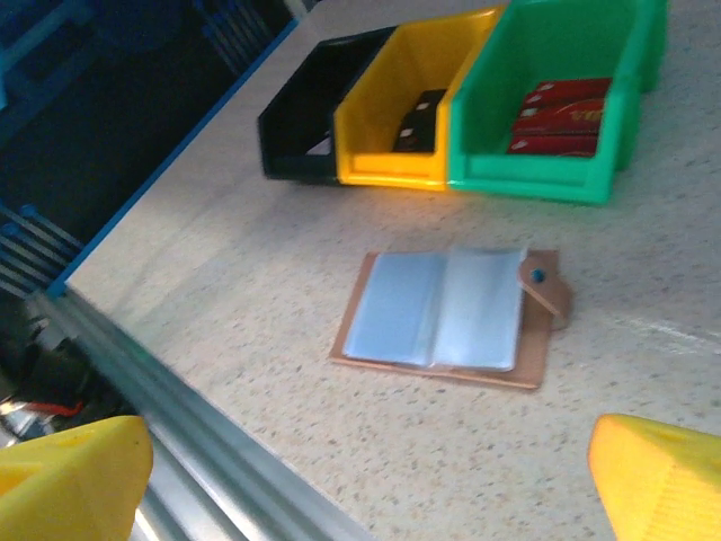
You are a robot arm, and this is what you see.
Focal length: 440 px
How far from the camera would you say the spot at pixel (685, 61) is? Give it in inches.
Roughly 14.3 inches.

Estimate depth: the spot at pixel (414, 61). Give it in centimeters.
Roughly 47.3 centimeters.

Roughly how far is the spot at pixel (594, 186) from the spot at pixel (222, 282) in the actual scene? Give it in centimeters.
Roughly 36.8 centimeters.

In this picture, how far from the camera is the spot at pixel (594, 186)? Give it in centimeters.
Roughly 29.2 centimeters.

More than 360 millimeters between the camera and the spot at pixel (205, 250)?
Yes.

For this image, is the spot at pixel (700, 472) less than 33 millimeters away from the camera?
No.

